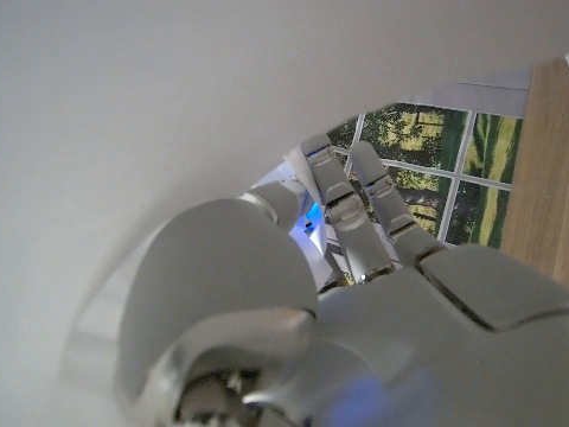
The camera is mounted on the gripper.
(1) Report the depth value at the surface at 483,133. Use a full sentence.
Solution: The surface at 483,133 has a depth from the camera of 468mm.
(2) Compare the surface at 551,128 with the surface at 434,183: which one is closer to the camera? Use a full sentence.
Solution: The nearer to the camera, of the surface at 551,128 and the surface at 434,183, is the surface at 551,128.
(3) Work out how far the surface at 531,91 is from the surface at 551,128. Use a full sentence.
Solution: Going straight from the surface at 531,91 to the surface at 551,128 covers 130mm.
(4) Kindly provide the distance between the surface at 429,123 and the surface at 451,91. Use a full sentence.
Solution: Going straight from the surface at 429,123 to the surface at 451,91 covers 67mm.
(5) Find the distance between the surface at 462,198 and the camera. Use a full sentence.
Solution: The distance from the camera to the surface at 462,198 comes out to 467mm.
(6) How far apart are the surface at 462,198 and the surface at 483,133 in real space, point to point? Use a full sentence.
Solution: The distance from the surface at 462,198 to the surface at 483,133 is 117mm.
